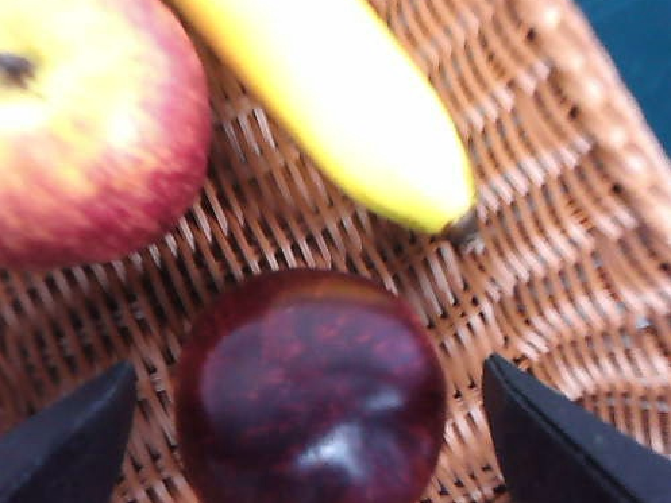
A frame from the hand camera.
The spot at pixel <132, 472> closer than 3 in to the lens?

No.

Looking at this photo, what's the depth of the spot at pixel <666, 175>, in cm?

14.1 cm.

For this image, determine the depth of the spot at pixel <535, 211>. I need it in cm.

16.1 cm.

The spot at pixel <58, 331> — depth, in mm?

170 mm.

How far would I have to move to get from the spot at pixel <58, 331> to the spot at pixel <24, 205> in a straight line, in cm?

6.7 cm.

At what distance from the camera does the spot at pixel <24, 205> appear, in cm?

11.3 cm.

